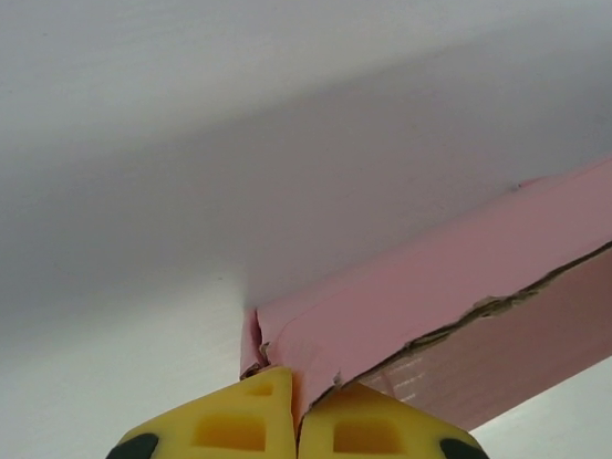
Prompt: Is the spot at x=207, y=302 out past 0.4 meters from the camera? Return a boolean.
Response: False

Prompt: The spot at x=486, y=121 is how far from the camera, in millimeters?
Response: Around 225 millimeters

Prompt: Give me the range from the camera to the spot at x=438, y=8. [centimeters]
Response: Around 22.7 centimeters

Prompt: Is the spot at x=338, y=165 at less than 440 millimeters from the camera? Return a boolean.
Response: True

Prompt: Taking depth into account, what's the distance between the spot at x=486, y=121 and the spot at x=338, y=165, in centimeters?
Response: Around 8.2 centimeters

